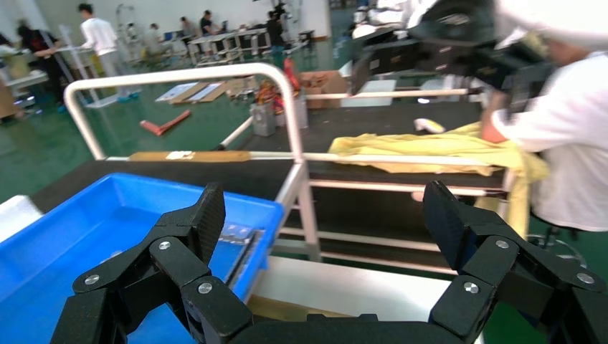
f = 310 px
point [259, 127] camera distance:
60 in
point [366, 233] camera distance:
53 in
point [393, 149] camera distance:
44 in
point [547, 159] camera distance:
42 in
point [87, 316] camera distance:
3 in
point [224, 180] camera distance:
29 in
